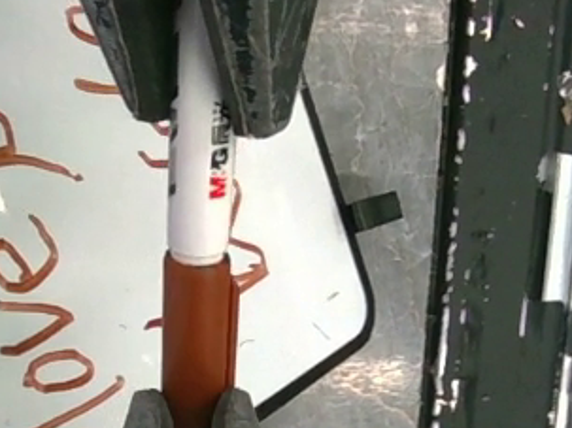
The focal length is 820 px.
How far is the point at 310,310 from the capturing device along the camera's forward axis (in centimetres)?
33.4

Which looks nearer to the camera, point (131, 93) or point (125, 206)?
point (131, 93)

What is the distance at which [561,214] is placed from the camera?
15.76 inches

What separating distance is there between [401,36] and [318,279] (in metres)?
0.122

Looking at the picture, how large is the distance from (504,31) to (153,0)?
1.033 feet

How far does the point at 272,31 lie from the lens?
10.5 cm

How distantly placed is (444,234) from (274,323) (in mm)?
118

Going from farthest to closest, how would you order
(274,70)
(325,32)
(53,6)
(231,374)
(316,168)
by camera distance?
1. (325,32)
2. (316,168)
3. (53,6)
4. (231,374)
5. (274,70)

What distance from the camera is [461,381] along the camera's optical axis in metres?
0.399

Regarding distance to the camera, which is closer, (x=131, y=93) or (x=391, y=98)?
(x=131, y=93)

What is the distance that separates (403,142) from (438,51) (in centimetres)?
4.3

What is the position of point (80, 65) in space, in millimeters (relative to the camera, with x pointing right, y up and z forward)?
(-68, 49, 269)

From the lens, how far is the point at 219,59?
0.107 metres

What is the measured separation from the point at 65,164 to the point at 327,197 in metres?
0.130

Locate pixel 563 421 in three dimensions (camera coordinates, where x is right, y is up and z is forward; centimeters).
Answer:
(13.5, -10.2, 40.3)

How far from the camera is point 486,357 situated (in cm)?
40.0

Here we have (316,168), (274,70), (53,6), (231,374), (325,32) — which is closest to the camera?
(274,70)

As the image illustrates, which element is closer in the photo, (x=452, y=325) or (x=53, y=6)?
(x=53, y=6)

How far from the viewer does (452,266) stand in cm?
39.5

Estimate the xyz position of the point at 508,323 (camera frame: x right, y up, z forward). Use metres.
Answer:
(0.106, -0.053, 0.401)

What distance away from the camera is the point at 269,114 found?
0.116 meters

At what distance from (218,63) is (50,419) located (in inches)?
6.38

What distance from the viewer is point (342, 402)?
1.280 ft
